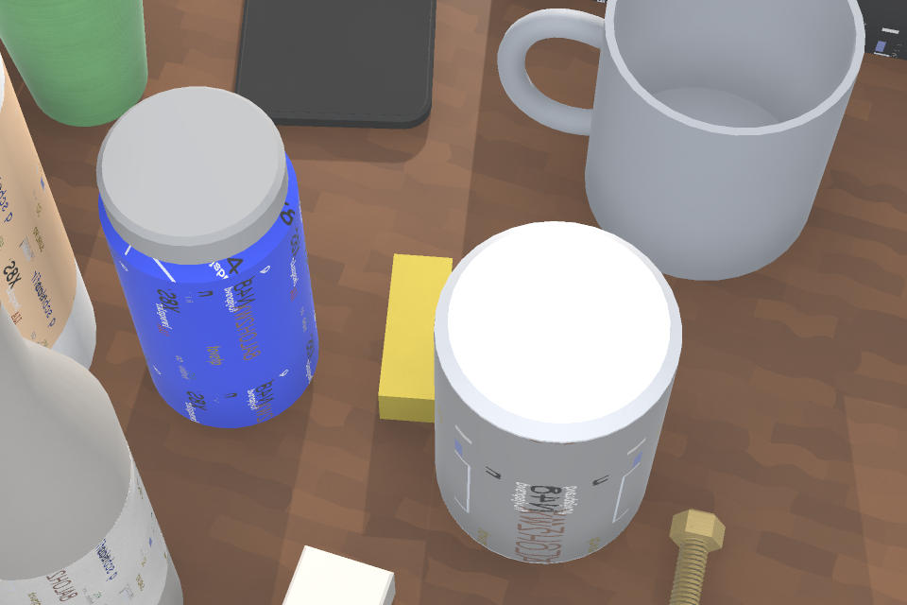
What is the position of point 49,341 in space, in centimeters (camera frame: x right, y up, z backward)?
(-13.5, -1.3, -60.3)

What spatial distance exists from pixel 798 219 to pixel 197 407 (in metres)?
0.226

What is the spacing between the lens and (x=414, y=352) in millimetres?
630

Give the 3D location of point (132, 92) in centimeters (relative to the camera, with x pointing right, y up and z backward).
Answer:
(-12.3, 8.1, -69.3)

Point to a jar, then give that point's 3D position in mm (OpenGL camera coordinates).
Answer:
[211, 253], at (-71, 14, -529)

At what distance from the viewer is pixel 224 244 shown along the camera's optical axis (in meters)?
0.527

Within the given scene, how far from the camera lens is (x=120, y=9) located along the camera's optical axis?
2.106ft

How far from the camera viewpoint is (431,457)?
632 mm

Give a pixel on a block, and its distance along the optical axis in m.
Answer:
[411, 337], 0.633 m

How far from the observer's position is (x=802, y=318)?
25.94 inches

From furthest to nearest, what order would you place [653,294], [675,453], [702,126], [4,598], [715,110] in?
[715,110], [675,453], [702,126], [653,294], [4,598]

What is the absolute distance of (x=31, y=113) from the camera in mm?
700

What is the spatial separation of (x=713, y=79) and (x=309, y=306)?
0.195 metres

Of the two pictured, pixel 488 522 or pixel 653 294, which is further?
pixel 488 522

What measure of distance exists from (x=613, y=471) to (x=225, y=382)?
136mm

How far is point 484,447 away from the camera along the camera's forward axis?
541 millimetres

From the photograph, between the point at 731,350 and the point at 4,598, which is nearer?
the point at 4,598

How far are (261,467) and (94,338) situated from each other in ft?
0.261

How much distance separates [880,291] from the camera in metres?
0.664
